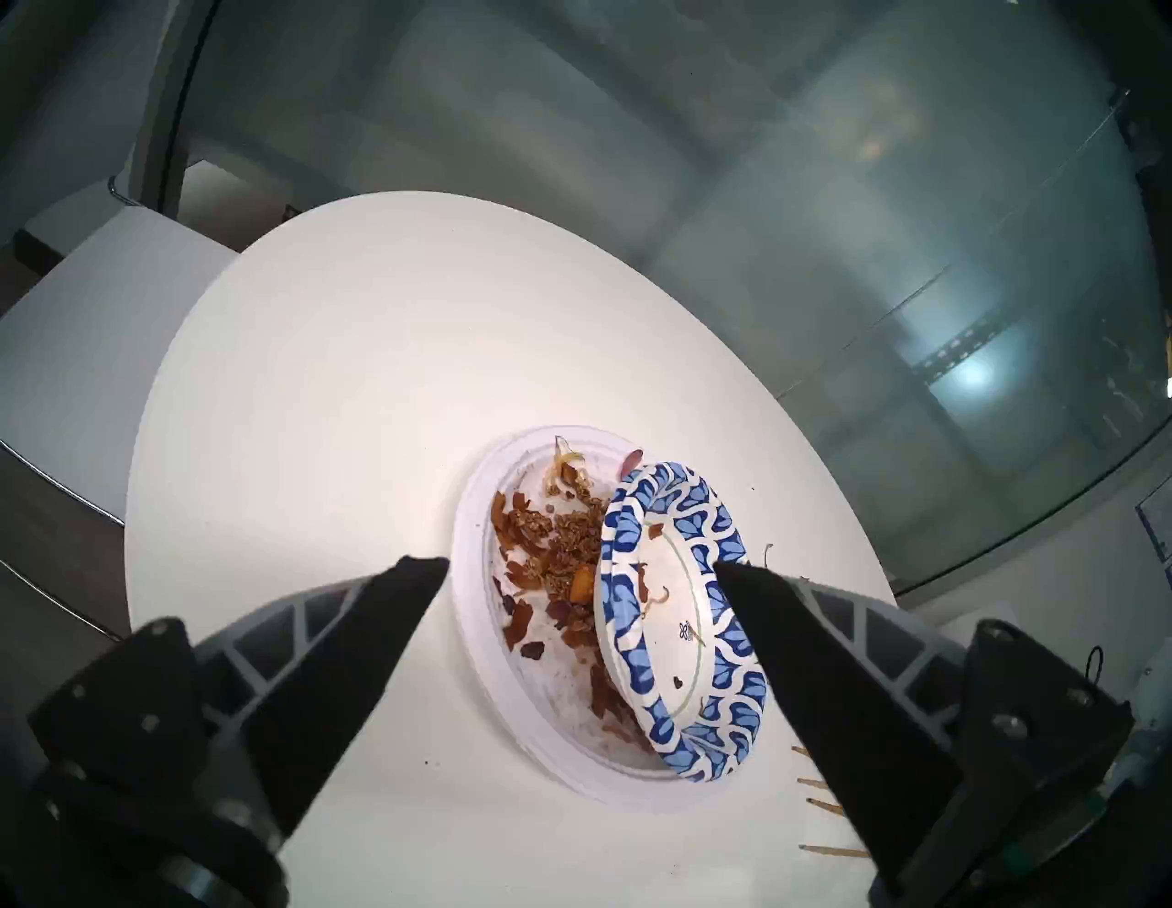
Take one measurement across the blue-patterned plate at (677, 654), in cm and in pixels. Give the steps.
Actual span ≈ 16.4 cm
Edges: (651, 464), (701, 780)
Apparent span = sqrt((701 - 651)^2 + (780 - 464)^2) = 320 px
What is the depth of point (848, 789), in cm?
6.1
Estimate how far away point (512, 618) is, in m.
0.242
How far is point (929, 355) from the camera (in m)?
0.930
